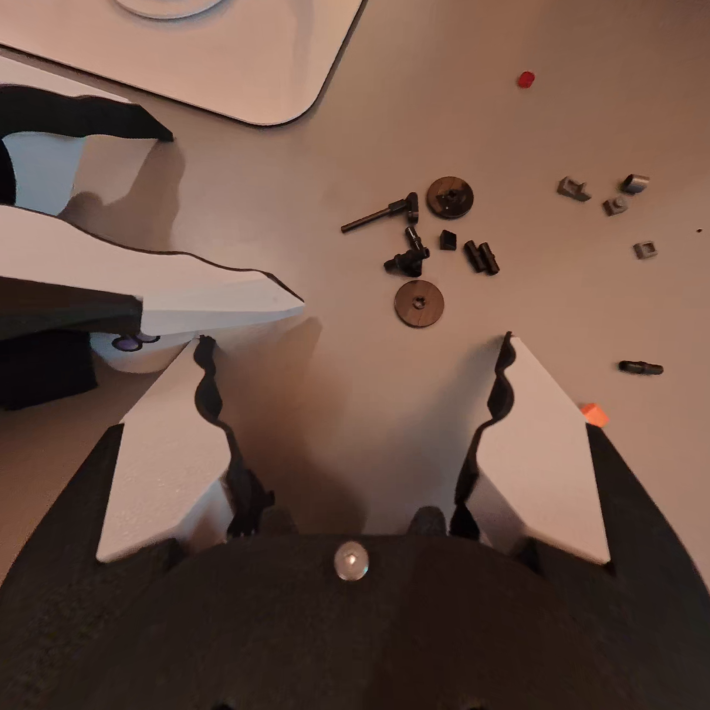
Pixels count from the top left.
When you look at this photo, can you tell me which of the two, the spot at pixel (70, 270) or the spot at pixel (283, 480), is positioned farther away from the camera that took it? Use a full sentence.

Of the two, the spot at pixel (70, 270) and the spot at pixel (283, 480), the farther is the spot at pixel (283, 480).

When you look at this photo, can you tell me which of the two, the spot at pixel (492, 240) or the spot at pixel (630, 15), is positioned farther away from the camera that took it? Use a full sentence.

Of the two, the spot at pixel (492, 240) and the spot at pixel (630, 15), the farther is the spot at pixel (630, 15).

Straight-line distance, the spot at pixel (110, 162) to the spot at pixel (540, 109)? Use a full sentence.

As the crow flies, the spot at pixel (110, 162) to the spot at pixel (540, 109) is 23.9cm.

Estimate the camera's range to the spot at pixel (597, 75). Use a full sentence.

The spot at pixel (597, 75) appears at a camera distance of 16.9cm.

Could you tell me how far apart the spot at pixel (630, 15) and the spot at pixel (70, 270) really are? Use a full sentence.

The Euclidean distance from the spot at pixel (630, 15) to the spot at pixel (70, 270) measures 31.2cm.

